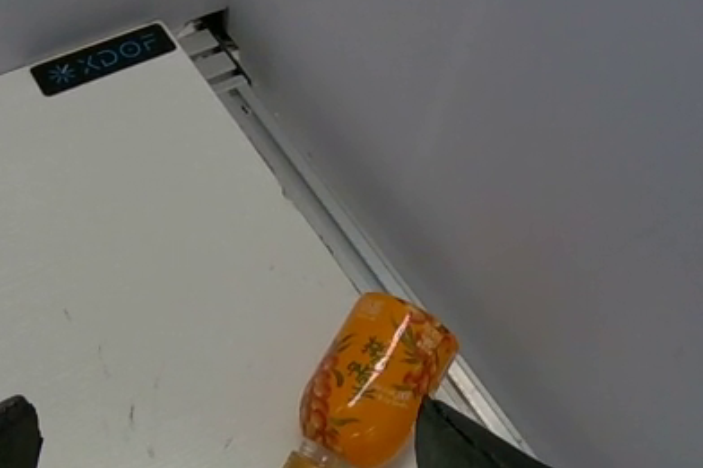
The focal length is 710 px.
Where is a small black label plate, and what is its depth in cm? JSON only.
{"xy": [58, 76], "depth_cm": 52.9}
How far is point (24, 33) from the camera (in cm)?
50.8
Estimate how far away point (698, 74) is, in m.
0.259
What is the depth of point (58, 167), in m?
0.493
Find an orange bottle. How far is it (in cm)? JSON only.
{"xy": [388, 359], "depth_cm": 36.7}
